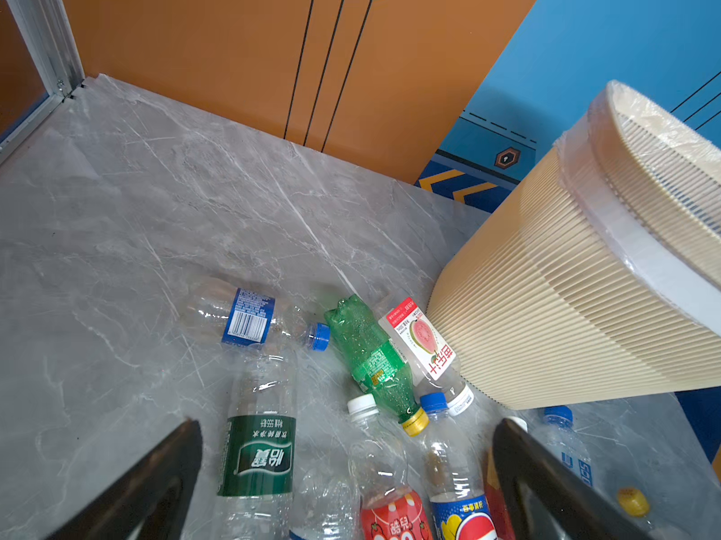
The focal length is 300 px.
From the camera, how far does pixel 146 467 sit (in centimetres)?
6.9

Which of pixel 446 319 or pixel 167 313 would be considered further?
pixel 446 319

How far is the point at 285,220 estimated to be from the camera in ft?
1.493

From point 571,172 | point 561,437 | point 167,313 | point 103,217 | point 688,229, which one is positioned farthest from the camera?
point 561,437

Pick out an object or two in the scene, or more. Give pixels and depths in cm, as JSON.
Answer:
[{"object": "cream slatted bin", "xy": [536, 304], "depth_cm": 30.3}, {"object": "dark green label", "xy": [259, 449], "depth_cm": 25.4}]

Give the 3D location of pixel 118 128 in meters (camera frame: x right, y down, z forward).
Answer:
(-0.350, -0.192, 0.421)

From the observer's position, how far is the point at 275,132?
0.549m

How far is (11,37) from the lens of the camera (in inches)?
14.55

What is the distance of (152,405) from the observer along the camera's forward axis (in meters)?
0.288

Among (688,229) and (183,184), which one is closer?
(688,229)

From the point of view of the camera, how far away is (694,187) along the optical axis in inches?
14.60

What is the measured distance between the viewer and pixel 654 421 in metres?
0.549

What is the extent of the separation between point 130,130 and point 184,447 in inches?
20.09

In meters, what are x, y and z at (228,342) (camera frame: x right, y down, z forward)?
(-0.138, 0.070, 0.311)

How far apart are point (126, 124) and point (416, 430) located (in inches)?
21.77

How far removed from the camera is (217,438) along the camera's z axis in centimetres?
29.8

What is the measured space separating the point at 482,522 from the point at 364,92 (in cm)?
54.6

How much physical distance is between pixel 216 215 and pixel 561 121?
58.7 cm
